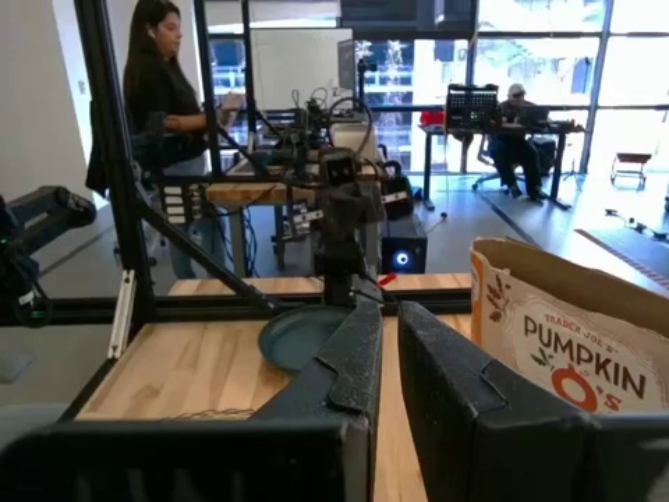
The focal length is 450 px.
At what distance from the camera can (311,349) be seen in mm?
736

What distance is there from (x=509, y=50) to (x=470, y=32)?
38.3 cm

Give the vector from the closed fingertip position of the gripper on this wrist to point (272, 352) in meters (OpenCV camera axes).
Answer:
(-0.114, 0.143, 0.621)

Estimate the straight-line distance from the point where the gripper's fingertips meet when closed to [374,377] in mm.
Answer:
40

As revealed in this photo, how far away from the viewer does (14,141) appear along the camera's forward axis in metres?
3.551

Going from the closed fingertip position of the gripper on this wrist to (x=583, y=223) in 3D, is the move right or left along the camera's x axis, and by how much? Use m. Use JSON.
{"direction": "right", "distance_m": 1.881}

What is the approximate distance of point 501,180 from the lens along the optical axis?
4.149 m

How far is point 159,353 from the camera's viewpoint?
2.456ft

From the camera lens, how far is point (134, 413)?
617 mm

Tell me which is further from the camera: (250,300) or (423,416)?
(250,300)

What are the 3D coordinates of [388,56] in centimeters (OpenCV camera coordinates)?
(46.0, -166.1, 385.3)

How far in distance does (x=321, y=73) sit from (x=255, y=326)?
9.395ft

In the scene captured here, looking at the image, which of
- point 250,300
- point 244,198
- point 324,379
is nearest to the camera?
point 324,379

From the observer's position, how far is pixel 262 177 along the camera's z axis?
1.478m

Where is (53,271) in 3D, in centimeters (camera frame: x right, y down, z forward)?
(-180.1, 13.1, 297.3)

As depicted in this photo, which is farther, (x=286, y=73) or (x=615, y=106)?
(x=615, y=106)

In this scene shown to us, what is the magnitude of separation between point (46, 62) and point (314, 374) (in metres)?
4.199

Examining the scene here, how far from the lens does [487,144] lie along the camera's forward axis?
3.894m

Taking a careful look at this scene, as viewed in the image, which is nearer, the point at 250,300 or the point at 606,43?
the point at 250,300

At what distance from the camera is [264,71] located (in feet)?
10.755

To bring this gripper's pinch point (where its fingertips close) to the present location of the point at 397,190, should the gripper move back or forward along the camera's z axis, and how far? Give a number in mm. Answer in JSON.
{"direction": "forward", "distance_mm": 555}

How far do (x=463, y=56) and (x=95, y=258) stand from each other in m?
3.336

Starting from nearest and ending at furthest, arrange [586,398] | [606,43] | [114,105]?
[586,398]
[114,105]
[606,43]

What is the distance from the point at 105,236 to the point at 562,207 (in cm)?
370.5

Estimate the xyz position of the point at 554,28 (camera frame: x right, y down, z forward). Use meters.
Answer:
(1.904, -1.929, 3.822)

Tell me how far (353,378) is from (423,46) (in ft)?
13.913

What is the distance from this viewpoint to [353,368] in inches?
2.80
